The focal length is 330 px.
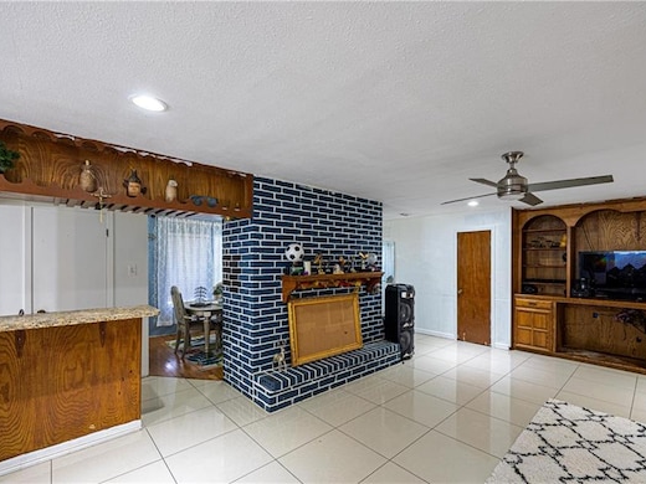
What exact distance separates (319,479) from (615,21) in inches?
113

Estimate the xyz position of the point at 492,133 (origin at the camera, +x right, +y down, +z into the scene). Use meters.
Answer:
(1.18, -0.75, 2.18)

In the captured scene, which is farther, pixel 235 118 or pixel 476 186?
pixel 476 186

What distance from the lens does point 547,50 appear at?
1293 mm

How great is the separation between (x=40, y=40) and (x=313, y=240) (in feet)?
9.85

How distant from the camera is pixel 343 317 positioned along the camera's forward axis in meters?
4.33

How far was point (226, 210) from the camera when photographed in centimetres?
341

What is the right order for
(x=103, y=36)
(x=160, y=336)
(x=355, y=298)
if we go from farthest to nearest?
(x=160, y=336), (x=355, y=298), (x=103, y=36)

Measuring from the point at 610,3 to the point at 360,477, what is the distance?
9.18 feet

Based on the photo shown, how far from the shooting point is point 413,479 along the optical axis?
2.19m

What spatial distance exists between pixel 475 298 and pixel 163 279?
5.89m

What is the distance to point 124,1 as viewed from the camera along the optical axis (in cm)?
117

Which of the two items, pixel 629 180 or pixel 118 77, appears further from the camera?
pixel 629 180

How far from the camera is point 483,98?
172 cm

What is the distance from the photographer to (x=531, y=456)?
93.8 inches

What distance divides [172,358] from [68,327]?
2627 mm

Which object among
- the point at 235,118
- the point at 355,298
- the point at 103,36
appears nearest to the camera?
the point at 103,36

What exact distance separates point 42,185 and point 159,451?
85.5 inches

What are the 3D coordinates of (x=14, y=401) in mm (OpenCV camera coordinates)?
(-2206, 1149, 2523)

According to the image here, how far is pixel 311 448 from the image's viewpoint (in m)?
2.59

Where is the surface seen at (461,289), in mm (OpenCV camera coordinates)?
(2568, 882, 5865)

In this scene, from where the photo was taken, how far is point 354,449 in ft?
8.40

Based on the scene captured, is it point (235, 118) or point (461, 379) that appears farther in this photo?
point (461, 379)
